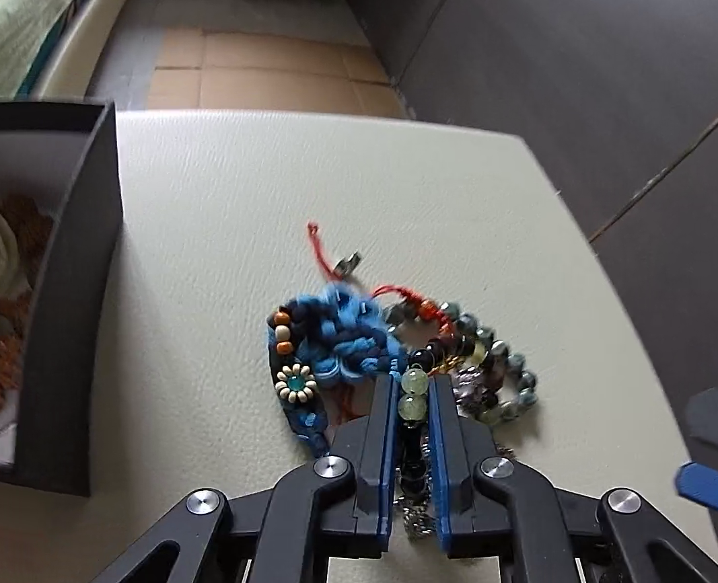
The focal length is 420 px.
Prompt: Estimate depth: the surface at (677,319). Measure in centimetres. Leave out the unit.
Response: 45.9

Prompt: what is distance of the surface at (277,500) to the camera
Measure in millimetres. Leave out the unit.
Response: 70

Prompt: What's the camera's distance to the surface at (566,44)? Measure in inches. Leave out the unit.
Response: 22.3

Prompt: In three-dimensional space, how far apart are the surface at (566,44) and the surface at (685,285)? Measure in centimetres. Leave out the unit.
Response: 45.9

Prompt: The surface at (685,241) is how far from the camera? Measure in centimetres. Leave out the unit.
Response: 43.7

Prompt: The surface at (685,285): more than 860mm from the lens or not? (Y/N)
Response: N

